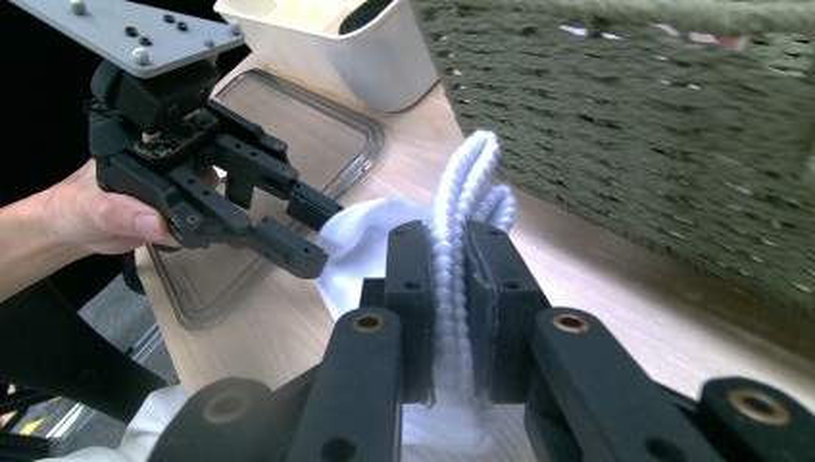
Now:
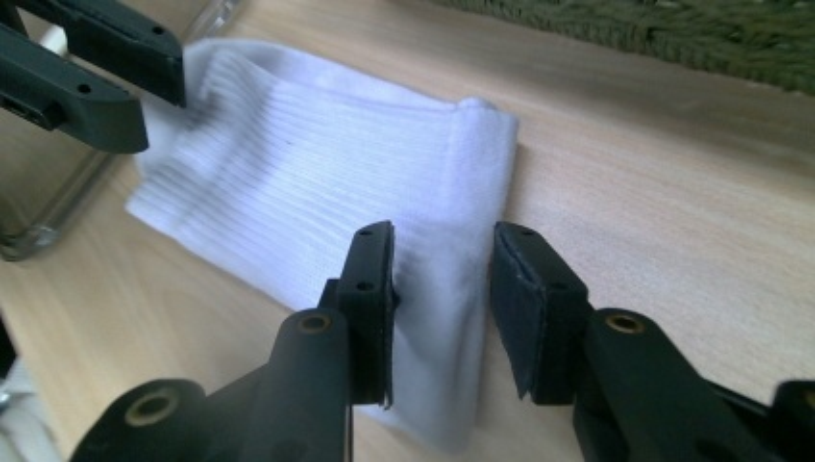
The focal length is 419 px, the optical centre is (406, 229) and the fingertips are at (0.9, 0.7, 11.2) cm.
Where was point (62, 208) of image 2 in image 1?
[230, 298]
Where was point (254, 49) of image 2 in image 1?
[390, 205]
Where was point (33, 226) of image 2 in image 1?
[208, 308]
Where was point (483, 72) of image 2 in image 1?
[552, 246]
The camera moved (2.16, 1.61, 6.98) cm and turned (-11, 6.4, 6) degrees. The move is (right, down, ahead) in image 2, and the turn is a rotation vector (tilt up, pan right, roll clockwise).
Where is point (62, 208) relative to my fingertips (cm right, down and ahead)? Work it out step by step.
In image 1: (230, 298)
Lens distortion: small
Without the rotation = (230, 298) rotated by (11, -6.4, -6) degrees = (180, 240)
Shift in x = 180 − 62 = 118 px
Pixels from centre = 180 − 406 = -226 px
Depth = (focal length × move right − pixels from centre × move ahead) / shift = (419 × 2.16 − (-226) × 6.98) / 118 = (905.04 − (-1577.48)) / 118 = 2482.52 / 118 = 21.0 cm
Right of the camera ≈ -17.5 cm
Down from the camera ≈ -1.0 cm
Offset = (right, down, depth) − fingertips = (-17.5, -1.0, 21.0) − (0.9, 0.7, 11.2) = (-18.4, -1.7, 9.8) cm
If I closed now, would that point be between the fingertips? no
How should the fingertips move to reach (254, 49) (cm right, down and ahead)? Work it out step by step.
In image 1: (390, 205)
Lens distortion: small
Without the rotation = (390, 205) rotated by (11, -6.4, -6) degrees = (335, 126)
Shift in x = 335 − 254 = 81 px
Pixels from centre = 335 − 406 = -71 px
Depth = (focal length × move right − pixels from centre × move ahead) / shift = (419 × 2.16 − (-71) × 6.98) / 81 = (905.04 − (-495.58)) / 81 = 1400.62 / 81 = 17.3 cm
Right of the camera = (x − centre x) × depth / focal length = (254 − 406) × 17.3 / 419 = -6.3 cm
Down from the camera = (y − centre y) × depth / focal length = (49 − 229) × 17.3 / 419 = -7.4 cm
Offset = (right, down, depth) − fingertips = (-6.3, -7.4, 17.3) − (0.9, 0.7, 11.2) = (-7.2, -8.1, 6.1) cm
If I closed now, would that point be between the fingertips? no
